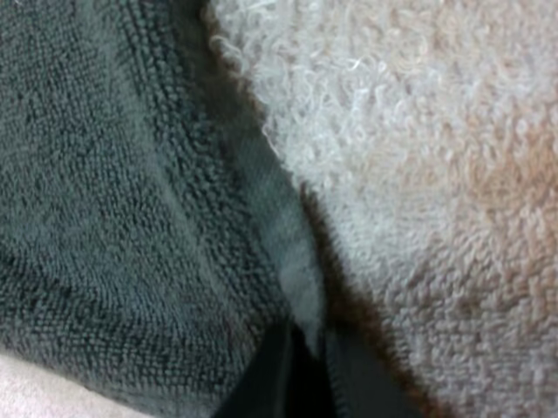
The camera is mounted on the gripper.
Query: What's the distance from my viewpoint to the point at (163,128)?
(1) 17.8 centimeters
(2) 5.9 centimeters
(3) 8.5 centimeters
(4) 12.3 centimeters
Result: 4
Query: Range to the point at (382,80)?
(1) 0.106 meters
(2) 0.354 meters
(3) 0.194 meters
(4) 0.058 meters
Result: 1
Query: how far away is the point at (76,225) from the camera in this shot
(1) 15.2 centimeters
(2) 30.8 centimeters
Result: 1
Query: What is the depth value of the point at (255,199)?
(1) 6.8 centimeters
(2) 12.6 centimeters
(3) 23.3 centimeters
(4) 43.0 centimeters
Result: 2
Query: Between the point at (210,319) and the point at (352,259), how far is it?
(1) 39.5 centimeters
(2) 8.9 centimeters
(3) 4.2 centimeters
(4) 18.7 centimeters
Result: 3
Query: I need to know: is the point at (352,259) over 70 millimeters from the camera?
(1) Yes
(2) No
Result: 1
